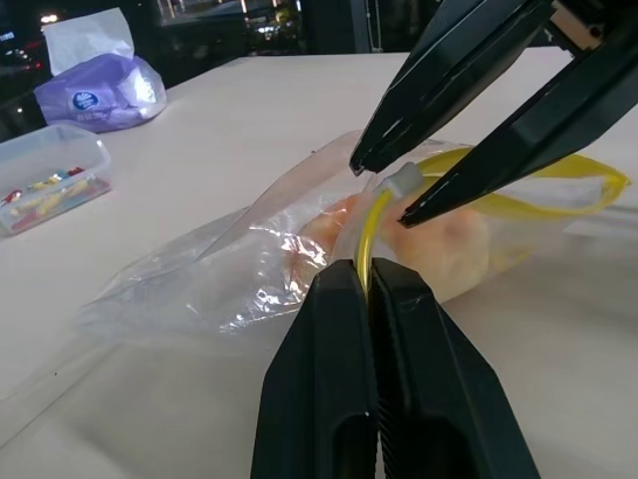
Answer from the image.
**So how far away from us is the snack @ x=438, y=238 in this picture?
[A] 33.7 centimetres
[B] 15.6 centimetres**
B

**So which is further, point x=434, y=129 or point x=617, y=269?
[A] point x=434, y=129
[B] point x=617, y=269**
B

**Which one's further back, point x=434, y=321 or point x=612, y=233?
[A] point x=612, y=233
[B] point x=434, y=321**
A

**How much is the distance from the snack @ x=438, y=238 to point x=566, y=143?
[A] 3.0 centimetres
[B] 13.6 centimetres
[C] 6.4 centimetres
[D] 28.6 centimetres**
C

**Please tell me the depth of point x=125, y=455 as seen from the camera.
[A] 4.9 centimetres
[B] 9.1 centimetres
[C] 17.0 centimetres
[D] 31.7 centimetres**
C

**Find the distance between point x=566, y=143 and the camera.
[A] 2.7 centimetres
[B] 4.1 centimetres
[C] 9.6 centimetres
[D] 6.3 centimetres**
C

